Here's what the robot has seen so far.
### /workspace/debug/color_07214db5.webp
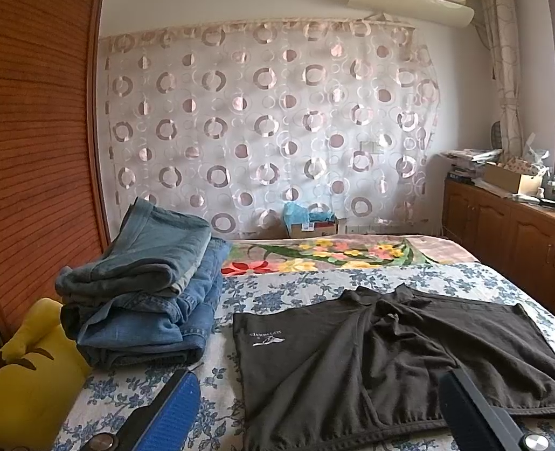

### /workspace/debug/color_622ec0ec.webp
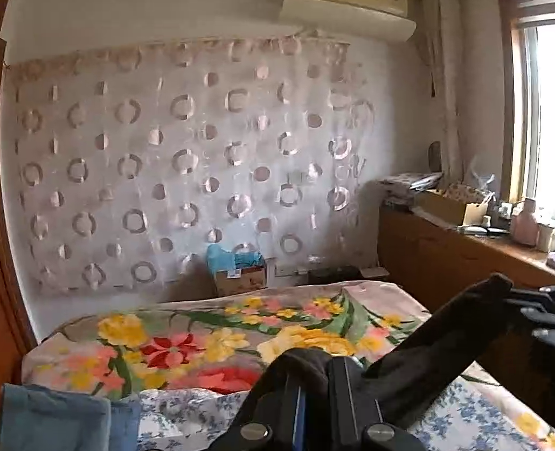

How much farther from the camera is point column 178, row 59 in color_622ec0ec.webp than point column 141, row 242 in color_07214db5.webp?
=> 1.19 meters
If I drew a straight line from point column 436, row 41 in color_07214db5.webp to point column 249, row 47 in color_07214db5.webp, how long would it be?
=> 1.20 meters
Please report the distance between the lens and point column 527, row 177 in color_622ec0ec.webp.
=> 1.45 meters
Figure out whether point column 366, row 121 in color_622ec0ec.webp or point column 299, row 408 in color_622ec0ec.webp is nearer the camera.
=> point column 299, row 408 in color_622ec0ec.webp
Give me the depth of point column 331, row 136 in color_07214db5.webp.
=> 1.97 meters
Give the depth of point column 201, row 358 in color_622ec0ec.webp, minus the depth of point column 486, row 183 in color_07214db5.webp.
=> -0.82 meters
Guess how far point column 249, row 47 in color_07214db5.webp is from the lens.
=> 1.81 meters
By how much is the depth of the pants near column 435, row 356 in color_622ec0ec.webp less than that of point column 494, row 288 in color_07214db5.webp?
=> 0.31 meters
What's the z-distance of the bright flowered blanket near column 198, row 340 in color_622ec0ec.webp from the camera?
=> 0.96 meters
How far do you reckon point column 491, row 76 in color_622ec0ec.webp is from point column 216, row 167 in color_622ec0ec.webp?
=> 1.63 meters
